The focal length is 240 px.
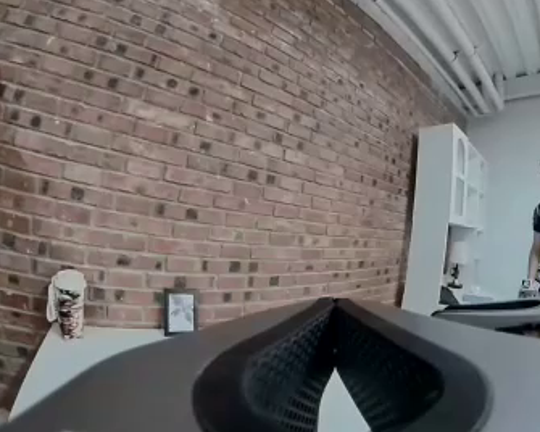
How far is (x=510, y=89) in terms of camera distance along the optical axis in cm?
145.8

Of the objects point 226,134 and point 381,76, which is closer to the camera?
point 226,134

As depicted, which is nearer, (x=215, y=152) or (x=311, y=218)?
(x=215, y=152)

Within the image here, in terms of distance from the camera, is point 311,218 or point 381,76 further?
point 381,76

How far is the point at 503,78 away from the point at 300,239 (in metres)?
2.654

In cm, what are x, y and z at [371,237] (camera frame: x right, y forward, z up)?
(54.9, 126.5, -12.9)

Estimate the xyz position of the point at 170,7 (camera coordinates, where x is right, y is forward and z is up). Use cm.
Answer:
(-39.3, 68.1, 70.2)

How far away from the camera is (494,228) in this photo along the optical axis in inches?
65.15

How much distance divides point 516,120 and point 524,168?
51.5 centimetres

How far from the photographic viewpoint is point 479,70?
3.887 feet

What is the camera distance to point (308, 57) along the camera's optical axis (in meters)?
0.965

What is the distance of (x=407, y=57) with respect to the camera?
53.03 inches

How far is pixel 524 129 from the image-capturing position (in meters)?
1.411

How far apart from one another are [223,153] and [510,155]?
2496mm

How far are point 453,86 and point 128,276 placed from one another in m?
2.465

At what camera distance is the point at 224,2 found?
2.494ft

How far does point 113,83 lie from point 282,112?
0.611 metres

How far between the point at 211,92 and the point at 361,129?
774mm

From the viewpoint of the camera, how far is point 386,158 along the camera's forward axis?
127.8 centimetres

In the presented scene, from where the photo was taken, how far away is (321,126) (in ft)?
3.402

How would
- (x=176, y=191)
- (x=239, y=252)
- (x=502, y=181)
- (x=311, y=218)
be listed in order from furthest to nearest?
(x=502, y=181) > (x=311, y=218) > (x=239, y=252) > (x=176, y=191)

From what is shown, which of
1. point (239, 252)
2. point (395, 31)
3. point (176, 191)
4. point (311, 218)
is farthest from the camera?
point (395, 31)

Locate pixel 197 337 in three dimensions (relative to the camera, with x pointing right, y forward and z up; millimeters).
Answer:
(-27, 88, -44)
